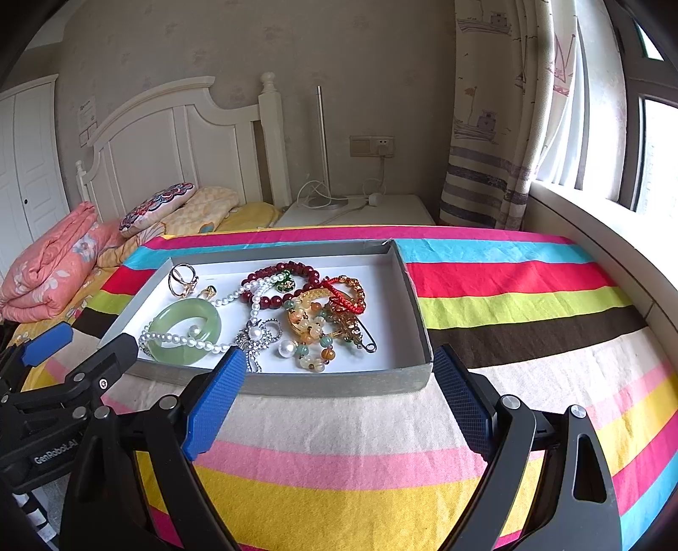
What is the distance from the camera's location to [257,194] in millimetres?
1038

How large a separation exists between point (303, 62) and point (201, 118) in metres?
0.486

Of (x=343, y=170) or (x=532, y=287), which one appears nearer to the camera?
(x=532, y=287)

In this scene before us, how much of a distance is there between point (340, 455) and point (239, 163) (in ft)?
3.627

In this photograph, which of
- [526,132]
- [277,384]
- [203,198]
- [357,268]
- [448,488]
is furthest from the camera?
[203,198]

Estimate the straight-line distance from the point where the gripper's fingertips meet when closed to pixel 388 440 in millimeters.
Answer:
68

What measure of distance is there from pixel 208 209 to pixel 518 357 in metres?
0.997

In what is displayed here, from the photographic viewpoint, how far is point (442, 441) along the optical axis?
13.0cm

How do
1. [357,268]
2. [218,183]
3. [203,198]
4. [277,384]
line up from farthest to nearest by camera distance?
[218,183], [203,198], [357,268], [277,384]

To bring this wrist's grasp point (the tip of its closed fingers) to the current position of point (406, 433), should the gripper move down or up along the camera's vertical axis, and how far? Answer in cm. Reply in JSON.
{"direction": "down", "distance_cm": 5.9}

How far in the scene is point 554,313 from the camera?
0.673 ft

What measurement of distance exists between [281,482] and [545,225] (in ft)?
1.993

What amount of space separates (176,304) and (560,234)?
627 mm

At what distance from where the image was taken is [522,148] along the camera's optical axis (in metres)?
0.400

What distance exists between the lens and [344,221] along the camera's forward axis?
0.800 metres

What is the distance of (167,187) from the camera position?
1.025 metres

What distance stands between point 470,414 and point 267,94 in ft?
3.539

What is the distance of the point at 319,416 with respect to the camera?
154 millimetres

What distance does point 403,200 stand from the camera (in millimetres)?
943

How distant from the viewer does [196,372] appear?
0.153 m

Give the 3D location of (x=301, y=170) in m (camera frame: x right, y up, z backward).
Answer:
(-0.162, 0.451, -1.000)

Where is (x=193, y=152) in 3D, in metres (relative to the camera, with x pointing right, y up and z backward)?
(-0.657, 0.569, -0.931)

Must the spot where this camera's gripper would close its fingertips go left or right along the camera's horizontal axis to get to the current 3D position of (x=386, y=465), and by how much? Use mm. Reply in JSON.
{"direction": "right", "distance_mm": 25}

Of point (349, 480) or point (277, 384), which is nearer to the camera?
point (349, 480)

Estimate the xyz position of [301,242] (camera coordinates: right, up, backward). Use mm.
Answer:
(-56, 53, -362)

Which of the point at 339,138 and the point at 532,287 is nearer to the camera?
the point at 532,287

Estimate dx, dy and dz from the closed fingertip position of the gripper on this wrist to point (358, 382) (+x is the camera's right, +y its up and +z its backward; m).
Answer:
(0.009, -0.026, -0.023)
